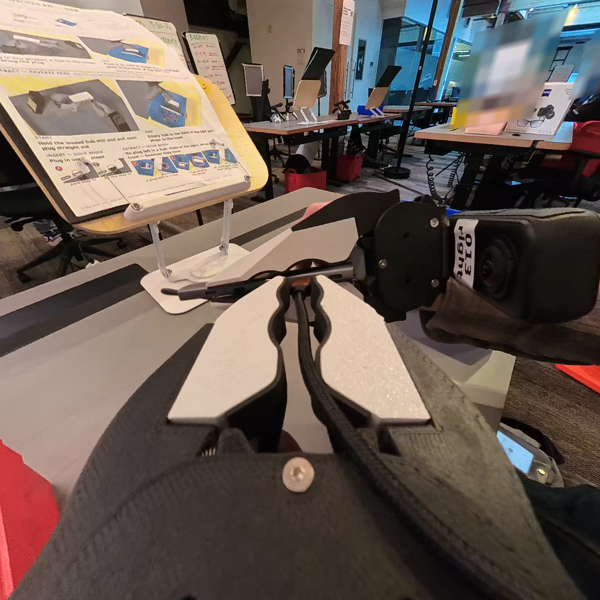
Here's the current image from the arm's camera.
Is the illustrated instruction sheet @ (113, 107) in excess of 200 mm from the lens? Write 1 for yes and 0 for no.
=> 1
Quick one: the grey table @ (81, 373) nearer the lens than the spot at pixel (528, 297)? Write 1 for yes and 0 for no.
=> 0
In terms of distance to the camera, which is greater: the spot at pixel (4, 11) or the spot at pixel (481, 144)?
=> spot at pixel (481, 144)
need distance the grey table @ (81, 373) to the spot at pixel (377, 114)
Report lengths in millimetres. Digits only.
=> 4115
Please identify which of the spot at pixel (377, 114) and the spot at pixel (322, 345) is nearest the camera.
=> spot at pixel (322, 345)
